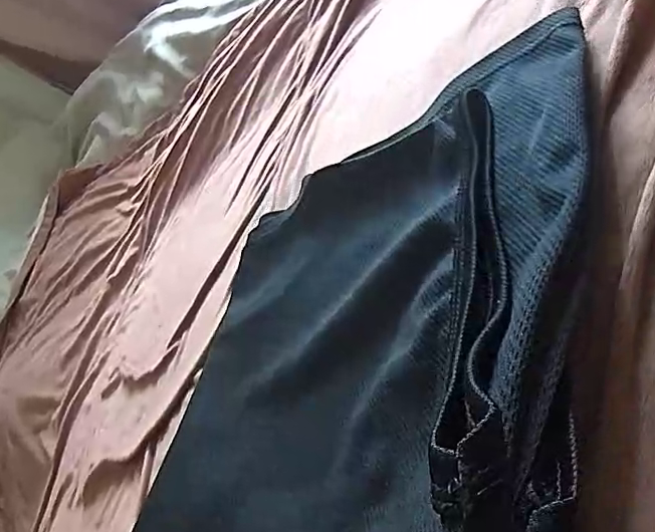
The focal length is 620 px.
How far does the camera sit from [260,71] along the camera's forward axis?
790mm

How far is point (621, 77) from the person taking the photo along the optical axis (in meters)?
0.233

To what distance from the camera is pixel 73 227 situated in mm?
1174

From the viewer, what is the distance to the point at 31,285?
3.806 ft

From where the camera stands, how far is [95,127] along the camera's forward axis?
1311 millimetres

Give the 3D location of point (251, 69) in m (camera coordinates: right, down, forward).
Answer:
(-0.112, -0.264, 0.816)

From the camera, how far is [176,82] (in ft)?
3.595

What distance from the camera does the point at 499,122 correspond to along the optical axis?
230 mm

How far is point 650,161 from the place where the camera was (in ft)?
0.639

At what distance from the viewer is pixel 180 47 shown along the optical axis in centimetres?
109.9
